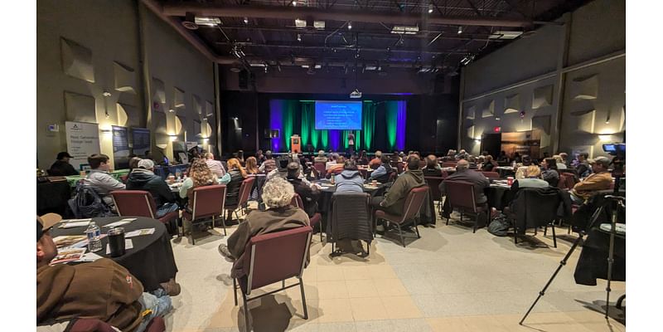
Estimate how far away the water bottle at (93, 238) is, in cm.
188.5
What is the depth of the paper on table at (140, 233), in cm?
212.7
